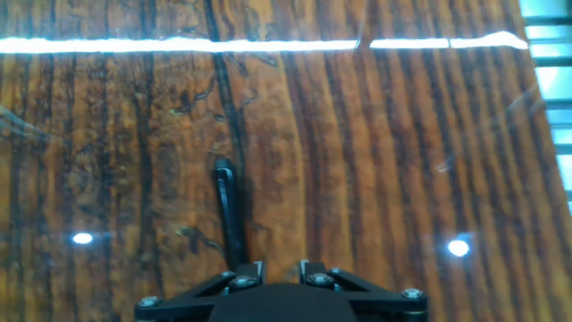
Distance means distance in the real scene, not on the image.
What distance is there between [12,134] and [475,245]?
0.412 metres

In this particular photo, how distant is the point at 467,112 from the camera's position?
1.163 ft

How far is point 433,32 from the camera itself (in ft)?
1.214

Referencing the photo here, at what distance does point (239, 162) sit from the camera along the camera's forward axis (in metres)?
0.352

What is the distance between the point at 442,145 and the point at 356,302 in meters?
0.264

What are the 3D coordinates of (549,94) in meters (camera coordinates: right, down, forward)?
(0.229, -0.055, 0.356)

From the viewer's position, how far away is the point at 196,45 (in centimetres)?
37.5

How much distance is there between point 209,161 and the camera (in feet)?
1.157

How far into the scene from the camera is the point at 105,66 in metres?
0.373

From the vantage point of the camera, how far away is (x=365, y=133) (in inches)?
13.91

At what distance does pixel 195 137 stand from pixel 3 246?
0.185 meters

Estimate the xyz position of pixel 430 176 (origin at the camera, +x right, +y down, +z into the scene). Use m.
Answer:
(0.120, 0.016, 0.344)

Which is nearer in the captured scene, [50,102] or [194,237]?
[194,237]

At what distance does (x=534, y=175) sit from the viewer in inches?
13.48

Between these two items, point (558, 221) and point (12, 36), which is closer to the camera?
point (558, 221)

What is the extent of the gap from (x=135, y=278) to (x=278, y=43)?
239mm

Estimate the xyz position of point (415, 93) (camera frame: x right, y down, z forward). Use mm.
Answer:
(112, -57, 359)

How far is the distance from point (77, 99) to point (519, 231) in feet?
1.309

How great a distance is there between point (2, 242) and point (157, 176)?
141 mm

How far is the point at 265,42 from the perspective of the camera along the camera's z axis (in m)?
0.373
